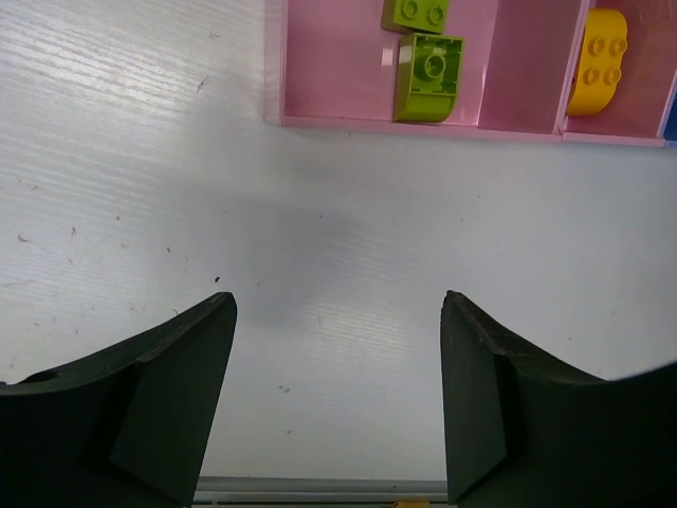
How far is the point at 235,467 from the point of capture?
317 mm

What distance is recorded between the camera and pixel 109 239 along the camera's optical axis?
0.789 ft

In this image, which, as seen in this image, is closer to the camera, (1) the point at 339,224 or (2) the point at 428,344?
(1) the point at 339,224

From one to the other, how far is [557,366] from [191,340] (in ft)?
0.296

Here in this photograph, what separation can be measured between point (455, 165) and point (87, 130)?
226 mm

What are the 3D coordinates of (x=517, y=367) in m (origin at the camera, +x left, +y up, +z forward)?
(-0.034, -0.021, 0.079)

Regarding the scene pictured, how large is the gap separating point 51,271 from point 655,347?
0.522 meters

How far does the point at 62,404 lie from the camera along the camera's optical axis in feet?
0.218

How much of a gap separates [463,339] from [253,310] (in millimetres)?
195

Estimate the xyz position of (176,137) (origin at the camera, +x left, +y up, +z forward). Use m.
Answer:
(0.092, 0.068, 0.233)

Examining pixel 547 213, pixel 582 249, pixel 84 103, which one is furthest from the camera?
pixel 582 249

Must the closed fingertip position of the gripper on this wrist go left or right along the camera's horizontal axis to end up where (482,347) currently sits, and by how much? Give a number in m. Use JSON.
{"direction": "right", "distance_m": 0.038}

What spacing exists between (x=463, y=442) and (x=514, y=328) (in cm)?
27.0

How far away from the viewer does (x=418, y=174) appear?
28.2cm

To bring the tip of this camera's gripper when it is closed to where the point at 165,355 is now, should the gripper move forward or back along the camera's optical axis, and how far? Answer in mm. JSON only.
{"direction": "back", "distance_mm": 50}

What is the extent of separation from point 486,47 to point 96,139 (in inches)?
9.44

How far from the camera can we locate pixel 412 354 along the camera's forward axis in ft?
1.080

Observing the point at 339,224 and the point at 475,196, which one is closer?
the point at 339,224

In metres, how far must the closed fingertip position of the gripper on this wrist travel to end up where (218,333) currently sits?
0.037

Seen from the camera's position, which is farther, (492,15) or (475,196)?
(475,196)

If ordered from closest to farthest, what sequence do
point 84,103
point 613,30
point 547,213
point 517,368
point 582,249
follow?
point 517,368 < point 84,103 < point 613,30 < point 547,213 < point 582,249

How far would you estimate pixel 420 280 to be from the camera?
12.18 inches

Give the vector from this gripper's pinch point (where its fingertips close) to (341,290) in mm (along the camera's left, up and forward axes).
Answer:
(-8, -6, 144)

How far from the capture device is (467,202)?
0.300 m

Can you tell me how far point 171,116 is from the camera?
0.230 m

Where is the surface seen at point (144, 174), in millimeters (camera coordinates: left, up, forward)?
(110, 48, 235)

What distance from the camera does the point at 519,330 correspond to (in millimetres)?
354
